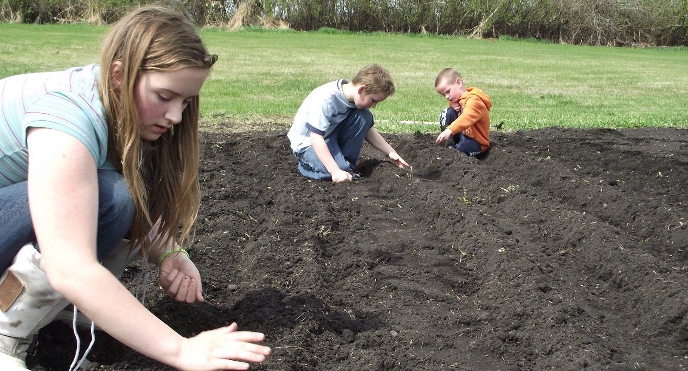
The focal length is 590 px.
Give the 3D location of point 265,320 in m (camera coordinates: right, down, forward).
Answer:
(-0.34, 0.59, 2.57)

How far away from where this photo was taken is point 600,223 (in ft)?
12.6

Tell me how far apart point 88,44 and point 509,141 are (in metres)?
14.1

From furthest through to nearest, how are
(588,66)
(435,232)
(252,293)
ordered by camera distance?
1. (588,66)
2. (435,232)
3. (252,293)

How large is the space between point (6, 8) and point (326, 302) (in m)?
28.0

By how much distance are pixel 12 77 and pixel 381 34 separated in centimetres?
2634

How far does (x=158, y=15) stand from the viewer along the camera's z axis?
6.77ft

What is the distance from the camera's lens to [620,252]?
3465 millimetres

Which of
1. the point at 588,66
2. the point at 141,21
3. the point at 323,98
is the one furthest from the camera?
the point at 588,66

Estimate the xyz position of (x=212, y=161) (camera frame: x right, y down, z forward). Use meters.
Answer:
(-1.13, -0.21, 5.08)

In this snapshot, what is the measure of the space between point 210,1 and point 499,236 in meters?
26.7

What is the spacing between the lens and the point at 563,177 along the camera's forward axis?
16.4ft

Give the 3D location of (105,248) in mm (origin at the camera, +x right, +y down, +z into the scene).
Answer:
(-912, 241, 2264)

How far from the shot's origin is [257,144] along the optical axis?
576cm

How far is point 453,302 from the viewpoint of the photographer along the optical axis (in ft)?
10.00

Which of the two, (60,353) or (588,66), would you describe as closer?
(60,353)

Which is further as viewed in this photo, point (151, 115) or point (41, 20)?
point (41, 20)

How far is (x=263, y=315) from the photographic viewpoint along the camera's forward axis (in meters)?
2.61

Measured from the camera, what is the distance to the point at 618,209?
428 centimetres

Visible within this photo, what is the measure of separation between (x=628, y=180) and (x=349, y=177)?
2.41m

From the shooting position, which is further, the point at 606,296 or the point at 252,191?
the point at 252,191

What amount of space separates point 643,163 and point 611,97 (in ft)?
20.8

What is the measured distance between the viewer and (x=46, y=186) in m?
1.69
